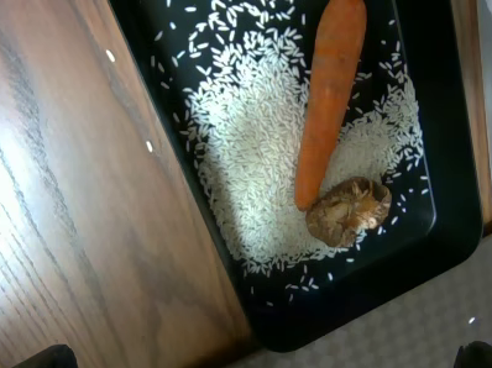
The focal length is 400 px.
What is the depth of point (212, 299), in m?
0.293
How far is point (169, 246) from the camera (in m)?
0.271
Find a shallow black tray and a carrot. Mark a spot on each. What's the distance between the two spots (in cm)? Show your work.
Shallow black tray: pixel (420, 248), depth ~ 32.8 cm
Carrot: pixel (344, 19), depth ~ 23.4 cm
Difference in the image plane ~ 16.2 cm
Depth difference = 32.8 - 23.4 = 9.4 cm
Distance = sqrt(difference in the image plane**2 + depth difference**2) = sqrt(16.2**2 + 9.4**2) = 18.7 cm
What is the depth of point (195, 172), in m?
0.257
